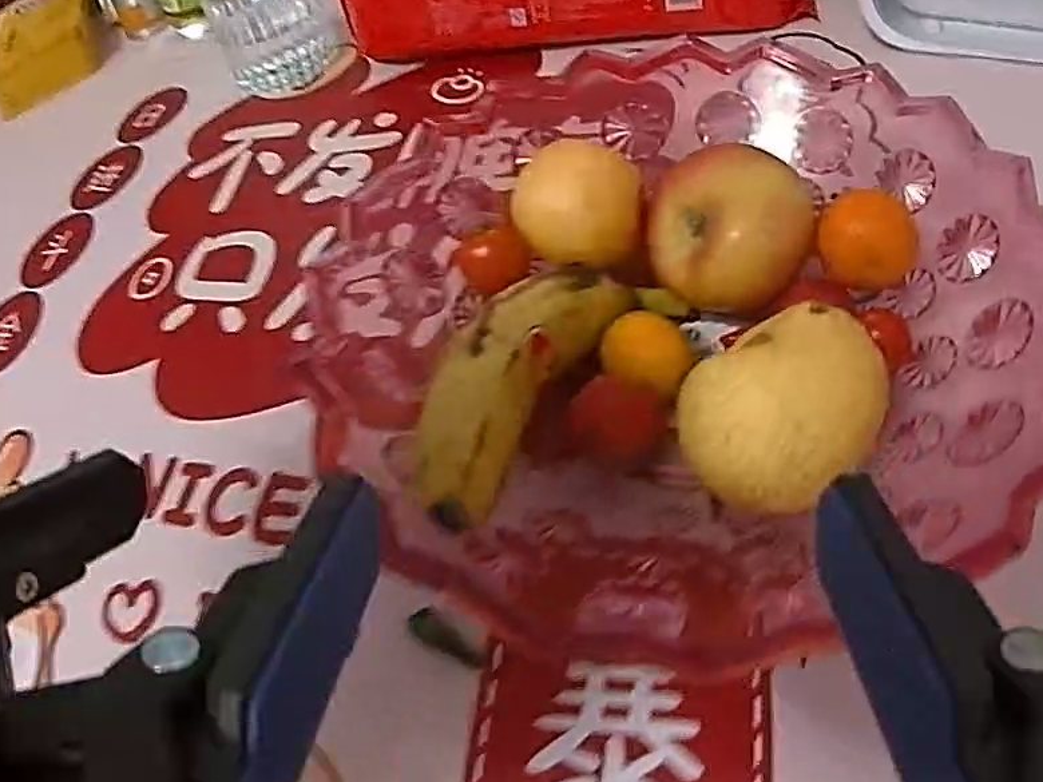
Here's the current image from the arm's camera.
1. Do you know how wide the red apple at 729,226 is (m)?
0.063
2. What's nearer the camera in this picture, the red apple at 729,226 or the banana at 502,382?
banana
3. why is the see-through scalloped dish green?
it isn't green, the see-through scalloped dish is pink.
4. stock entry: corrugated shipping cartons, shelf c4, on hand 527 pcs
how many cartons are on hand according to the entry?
the entry lists 527 pcs on hand.
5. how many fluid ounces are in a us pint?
there are 16 us fluid ounces in a us pint.
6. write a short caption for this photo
gripper hovering over a fruit plate
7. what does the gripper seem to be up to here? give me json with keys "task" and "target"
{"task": "reaching toward a plate, probably to pick up or place an item", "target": "assorted fruit"}
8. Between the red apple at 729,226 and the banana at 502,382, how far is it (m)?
0.101
